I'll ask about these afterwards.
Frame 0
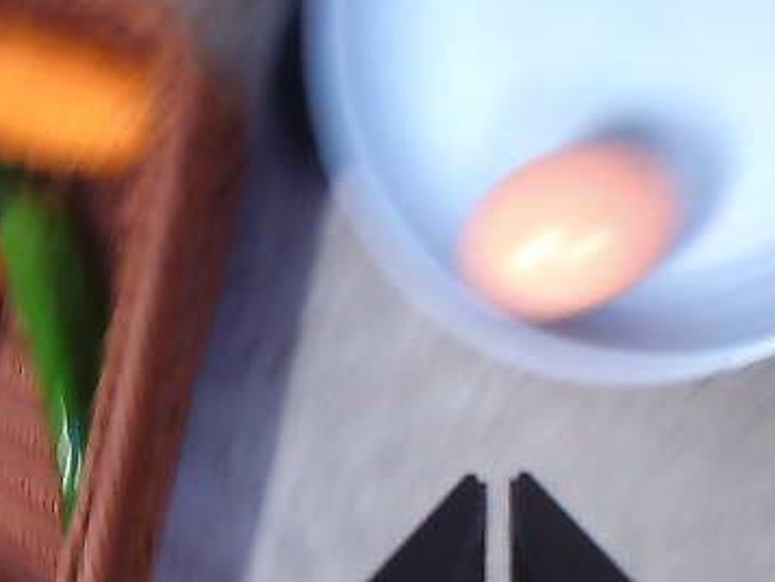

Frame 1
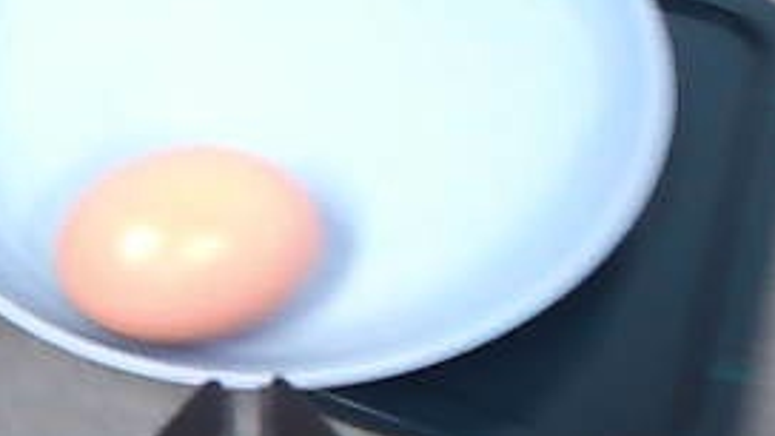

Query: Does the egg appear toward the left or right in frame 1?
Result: left
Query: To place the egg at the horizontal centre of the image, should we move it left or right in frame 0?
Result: left
